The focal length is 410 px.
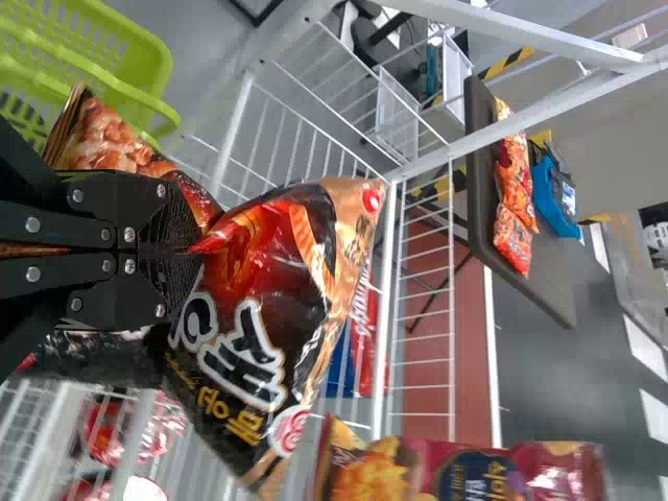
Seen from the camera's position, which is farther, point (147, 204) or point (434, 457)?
point (434, 457)

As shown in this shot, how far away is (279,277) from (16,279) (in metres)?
0.093

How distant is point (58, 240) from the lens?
0.108 m

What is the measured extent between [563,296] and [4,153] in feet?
5.784

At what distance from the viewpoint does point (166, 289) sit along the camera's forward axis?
0.155 metres

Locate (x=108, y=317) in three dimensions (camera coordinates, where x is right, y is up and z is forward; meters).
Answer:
(-0.069, -0.021, 0.123)

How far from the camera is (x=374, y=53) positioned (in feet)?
8.506

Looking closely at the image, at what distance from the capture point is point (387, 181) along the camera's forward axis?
24.03 inches

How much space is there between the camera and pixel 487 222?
1217 mm

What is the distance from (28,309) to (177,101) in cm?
163.8

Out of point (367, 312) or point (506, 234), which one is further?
point (506, 234)

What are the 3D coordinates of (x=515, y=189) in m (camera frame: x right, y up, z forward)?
(0.570, 0.190, 1.326)

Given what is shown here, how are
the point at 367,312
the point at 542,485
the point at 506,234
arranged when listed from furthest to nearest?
1. the point at 506,234
2. the point at 367,312
3. the point at 542,485

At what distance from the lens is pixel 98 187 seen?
0.119m

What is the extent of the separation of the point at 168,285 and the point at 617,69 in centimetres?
46.7

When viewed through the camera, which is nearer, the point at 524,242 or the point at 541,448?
the point at 541,448

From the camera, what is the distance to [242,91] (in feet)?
1.457

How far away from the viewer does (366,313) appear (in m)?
0.512

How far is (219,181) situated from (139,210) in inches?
10.49

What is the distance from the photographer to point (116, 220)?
0.414ft

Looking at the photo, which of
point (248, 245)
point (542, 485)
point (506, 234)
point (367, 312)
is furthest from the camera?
point (506, 234)

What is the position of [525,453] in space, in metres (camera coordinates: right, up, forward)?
(0.143, -0.158, 0.312)
